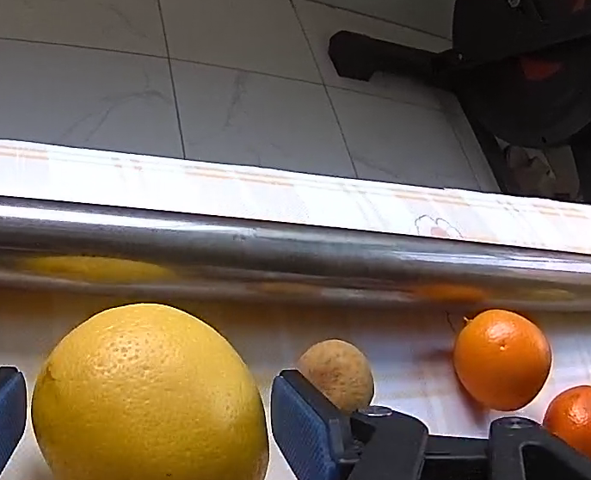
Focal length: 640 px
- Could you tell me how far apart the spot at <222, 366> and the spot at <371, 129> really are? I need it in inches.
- Roughly 41.8 in
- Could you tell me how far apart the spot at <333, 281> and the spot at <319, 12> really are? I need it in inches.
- Roughly 47.3 in
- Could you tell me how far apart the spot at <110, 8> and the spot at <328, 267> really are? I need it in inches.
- Roughly 38.9 in
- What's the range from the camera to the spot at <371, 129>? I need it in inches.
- Roughly 45.7 in
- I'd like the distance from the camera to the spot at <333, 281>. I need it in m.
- Roughly 0.221 m
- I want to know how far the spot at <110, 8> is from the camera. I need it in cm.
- Roughly 105.1 cm
